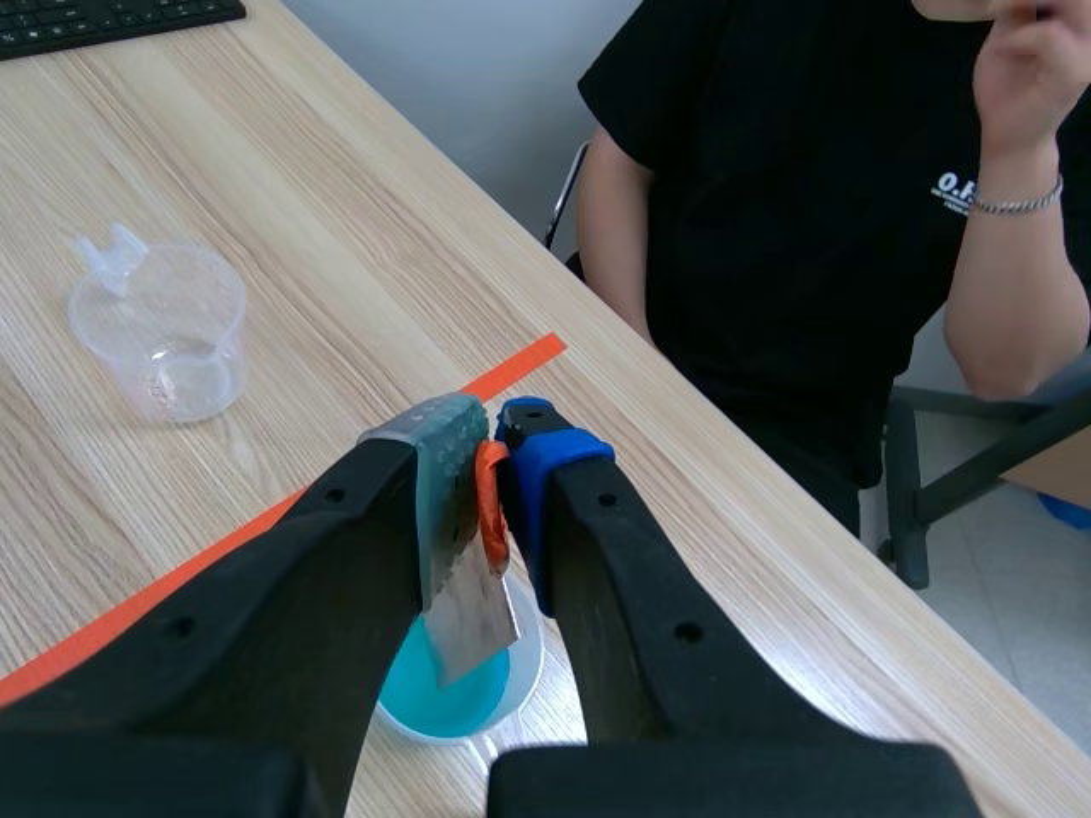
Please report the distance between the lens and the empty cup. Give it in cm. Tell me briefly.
46.2 cm, roughly.
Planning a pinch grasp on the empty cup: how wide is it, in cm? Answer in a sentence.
It measures about 9.4 cm.
